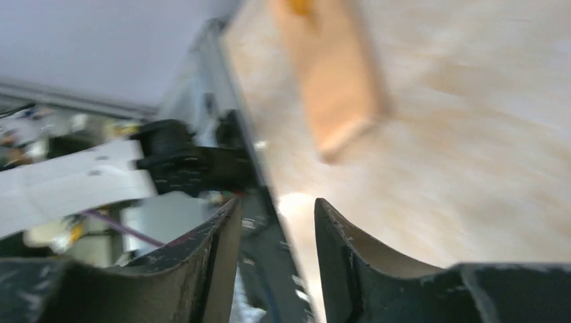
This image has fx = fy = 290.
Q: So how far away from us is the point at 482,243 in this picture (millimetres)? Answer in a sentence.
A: The distance from the camera to the point at 482,243 is 221 mm.
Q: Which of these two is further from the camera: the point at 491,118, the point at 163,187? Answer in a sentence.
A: From the camera's viewpoint, the farther of the point at 491,118 and the point at 163,187 is the point at 163,187.
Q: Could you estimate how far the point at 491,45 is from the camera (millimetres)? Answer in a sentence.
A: By my estimate, the point at 491,45 is 225 mm from the camera.
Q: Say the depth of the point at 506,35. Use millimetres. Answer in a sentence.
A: The depth of the point at 506,35 is 218 mm.
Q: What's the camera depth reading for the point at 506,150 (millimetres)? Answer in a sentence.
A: The distance between the lens and the point at 506,150 is 214 mm.
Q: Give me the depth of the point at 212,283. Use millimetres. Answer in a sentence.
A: From the viewpoint of this photo, the point at 212,283 is 90 mm away.
